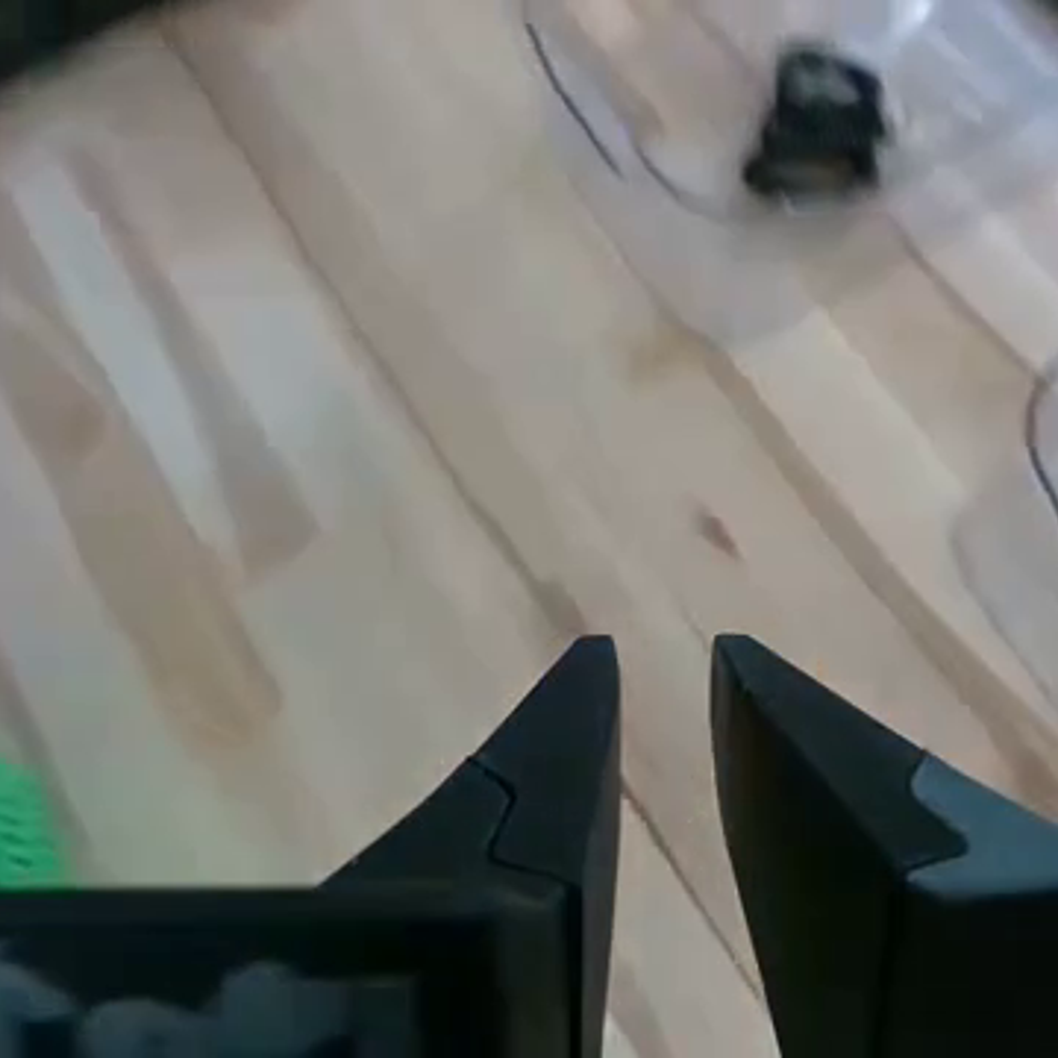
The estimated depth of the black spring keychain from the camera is forty centimetres.
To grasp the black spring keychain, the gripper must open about five centimetres.
